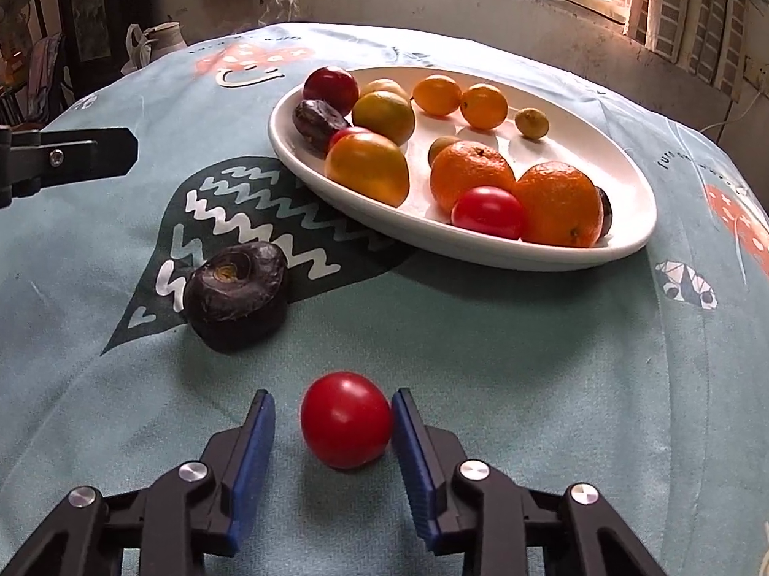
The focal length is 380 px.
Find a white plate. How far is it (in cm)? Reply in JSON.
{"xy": [418, 224], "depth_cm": 13.5}
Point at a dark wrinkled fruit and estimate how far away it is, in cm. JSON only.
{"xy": [234, 301], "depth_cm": 13.5}
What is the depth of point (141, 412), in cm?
12.6
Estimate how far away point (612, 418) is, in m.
0.105
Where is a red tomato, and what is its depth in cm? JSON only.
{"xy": [347, 420], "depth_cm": 10.6}
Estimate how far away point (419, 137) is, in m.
0.240
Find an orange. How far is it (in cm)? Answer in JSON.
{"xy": [561, 202], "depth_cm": 13.4}
